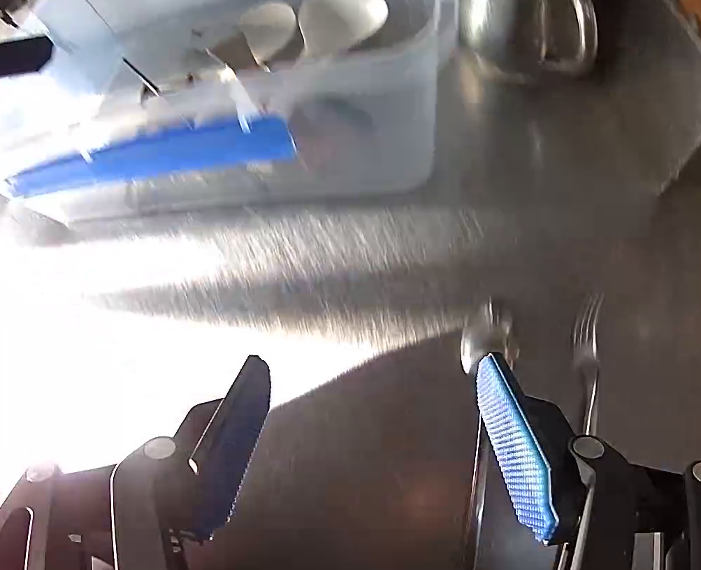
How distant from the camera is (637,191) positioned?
23.7cm

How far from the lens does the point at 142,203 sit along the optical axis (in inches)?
11.98

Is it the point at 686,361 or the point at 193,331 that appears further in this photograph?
the point at 193,331

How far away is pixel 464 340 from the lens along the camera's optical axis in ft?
0.776

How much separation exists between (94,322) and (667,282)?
0.407 m

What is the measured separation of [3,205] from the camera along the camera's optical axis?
38.3cm

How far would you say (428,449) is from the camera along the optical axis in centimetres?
22.2

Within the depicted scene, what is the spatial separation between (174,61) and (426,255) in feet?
1.060

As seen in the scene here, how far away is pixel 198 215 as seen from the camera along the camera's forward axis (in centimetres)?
30.3

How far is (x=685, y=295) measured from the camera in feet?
0.692

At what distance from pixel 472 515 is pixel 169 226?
283mm

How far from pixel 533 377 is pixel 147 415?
0.246m

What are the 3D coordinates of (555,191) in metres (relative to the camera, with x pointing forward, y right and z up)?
(0.250, 0.132, 0.058)

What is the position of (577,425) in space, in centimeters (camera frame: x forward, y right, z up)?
(20.7, 12.4, -8.1)

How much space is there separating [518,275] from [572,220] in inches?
2.05

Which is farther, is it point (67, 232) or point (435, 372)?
point (67, 232)

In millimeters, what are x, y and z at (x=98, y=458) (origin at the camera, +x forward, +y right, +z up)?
(260, -185, -131)

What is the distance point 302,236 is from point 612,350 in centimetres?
20.6

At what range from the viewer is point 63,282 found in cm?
31.7

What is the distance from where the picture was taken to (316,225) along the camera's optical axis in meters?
0.279
